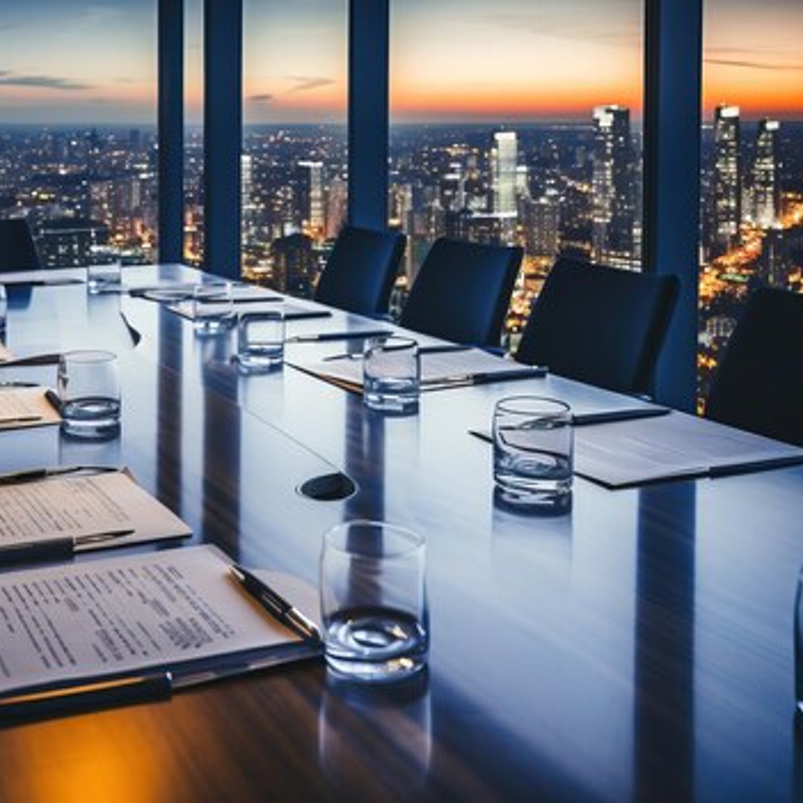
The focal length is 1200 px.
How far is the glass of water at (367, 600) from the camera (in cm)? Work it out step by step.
Edges: (374, 521), (374, 682)
Physical size ≈ 14.7 cm
Apparent size = 682 - 521 = 161 px
Distance from the camera = focal length * physical size / apparent size = 1200 * 14.7 / 161 = 109.6 cm
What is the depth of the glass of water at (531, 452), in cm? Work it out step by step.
Edges: (531, 396), (531, 507)
Physical size ≈ 15.3 cm
Apparent size = 507 - 396 = 111 px
Distance from the camera = focal length * physical size / apparent size = 1200 * 15.3 / 111 = 165.4 cm
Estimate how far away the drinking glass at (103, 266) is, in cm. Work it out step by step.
Edges: (103, 244), (103, 293)
Physical size ≈ 16.8 cm
Apparent size = 293 - 244 = 49 px
Distance from the camera = focal length * physical size / apparent size = 1200 * 16.8 / 49 = 411.4 cm
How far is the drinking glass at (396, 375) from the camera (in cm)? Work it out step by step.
Edges: (392, 337), (392, 414)
Physical size ≈ 14.1 cm
Apparent size = 414 - 337 = 77 px
Distance from the camera = focal length * physical size / apparent size = 1200 * 14.1 / 77 = 219.7 cm
